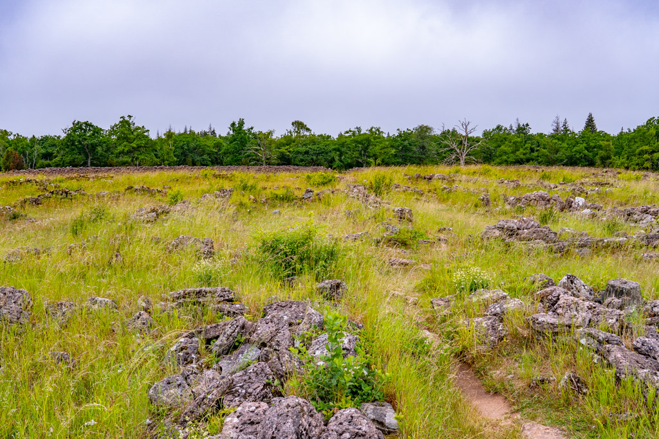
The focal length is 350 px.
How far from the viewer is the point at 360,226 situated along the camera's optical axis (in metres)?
8.44

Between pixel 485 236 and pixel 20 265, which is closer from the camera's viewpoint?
pixel 20 265

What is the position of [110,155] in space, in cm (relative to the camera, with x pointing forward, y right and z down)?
(4709, -2959, -860)

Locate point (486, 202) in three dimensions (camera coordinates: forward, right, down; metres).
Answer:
(12.78, 5.74, -0.64)

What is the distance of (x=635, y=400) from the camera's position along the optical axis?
246 cm

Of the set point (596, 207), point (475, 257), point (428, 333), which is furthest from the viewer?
point (596, 207)

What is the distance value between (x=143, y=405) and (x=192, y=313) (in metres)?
1.31

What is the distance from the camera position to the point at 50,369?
2684mm

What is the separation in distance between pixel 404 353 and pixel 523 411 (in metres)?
1.02

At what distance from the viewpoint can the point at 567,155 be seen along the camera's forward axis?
53062 millimetres

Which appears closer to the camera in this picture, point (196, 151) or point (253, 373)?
point (253, 373)

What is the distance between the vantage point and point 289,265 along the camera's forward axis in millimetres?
5105

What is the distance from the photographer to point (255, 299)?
3.88 m

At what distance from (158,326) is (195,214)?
205 inches

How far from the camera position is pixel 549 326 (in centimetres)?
352

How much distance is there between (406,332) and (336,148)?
46.8 metres

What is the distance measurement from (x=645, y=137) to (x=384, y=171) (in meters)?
46.9

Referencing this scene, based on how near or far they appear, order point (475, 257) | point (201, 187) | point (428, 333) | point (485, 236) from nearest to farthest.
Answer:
point (428, 333) < point (475, 257) < point (485, 236) < point (201, 187)

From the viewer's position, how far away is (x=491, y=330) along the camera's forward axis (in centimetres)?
372

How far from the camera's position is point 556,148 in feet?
177

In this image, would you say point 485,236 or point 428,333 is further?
point 485,236

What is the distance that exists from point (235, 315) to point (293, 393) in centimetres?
145

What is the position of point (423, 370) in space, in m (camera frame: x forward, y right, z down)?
(3.04, 0.82, 1.32)
